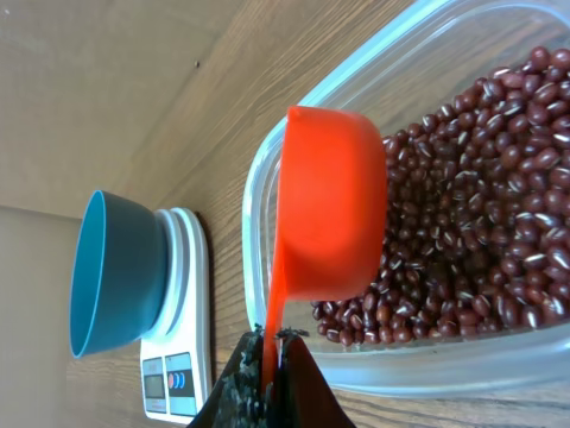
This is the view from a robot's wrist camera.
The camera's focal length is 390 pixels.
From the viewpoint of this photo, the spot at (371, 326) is 17 centimetres away.
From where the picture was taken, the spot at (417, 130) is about 17 centimetres away.
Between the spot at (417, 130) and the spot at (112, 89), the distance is 53 centimetres.
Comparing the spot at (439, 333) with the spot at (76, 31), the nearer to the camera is the spot at (439, 333).
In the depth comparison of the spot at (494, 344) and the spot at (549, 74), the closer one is the spot at (494, 344).
